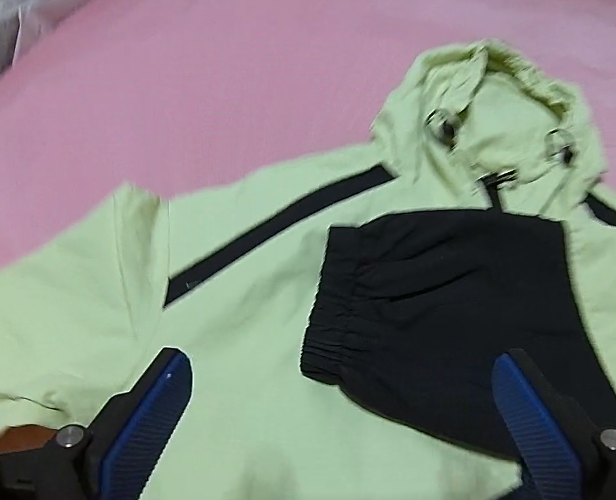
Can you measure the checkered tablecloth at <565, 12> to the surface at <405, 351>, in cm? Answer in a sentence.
I don't see the checkered tablecloth anywhere in the frame.

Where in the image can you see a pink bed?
<209, 76>

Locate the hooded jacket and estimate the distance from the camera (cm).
<275, 298>, 26.9 cm

